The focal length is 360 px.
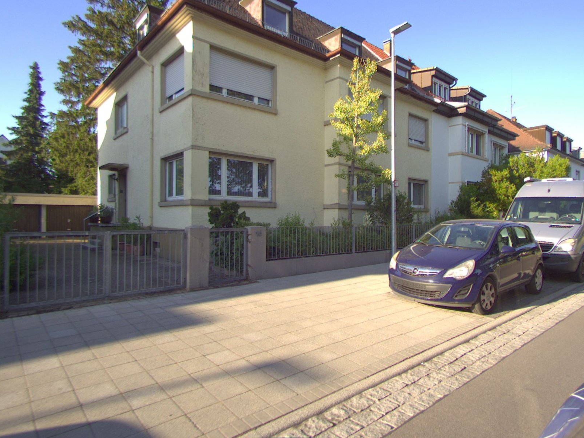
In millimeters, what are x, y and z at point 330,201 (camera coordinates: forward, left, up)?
(13462, -1426, 614)

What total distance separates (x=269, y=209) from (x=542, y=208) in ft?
27.4

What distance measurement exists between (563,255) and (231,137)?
30.2ft

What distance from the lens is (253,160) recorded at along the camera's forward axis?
11746mm

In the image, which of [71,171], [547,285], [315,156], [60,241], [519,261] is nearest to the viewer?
[519,261]

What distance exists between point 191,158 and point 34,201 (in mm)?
15419

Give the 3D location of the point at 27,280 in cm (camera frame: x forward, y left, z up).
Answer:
(687, 500, -112)

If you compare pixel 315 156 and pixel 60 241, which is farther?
pixel 60 241

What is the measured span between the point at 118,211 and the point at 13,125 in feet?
97.9

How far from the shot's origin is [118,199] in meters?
15.8

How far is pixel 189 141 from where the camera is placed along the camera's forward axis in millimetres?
10297

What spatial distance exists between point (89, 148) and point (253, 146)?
2129 centimetres

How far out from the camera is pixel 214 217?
904cm

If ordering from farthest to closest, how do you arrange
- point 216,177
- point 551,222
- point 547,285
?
point 216,177, point 551,222, point 547,285

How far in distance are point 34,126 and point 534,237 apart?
4451 cm

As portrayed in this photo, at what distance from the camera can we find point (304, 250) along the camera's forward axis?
9176 mm

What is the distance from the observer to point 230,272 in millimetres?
7754

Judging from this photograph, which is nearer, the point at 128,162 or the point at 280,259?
the point at 280,259

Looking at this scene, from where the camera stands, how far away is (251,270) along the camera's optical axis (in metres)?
7.90

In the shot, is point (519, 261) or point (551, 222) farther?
point (551, 222)

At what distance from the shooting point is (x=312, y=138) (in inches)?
519

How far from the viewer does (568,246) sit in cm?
863

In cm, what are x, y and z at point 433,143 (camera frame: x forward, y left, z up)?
(1874, -732, 377)
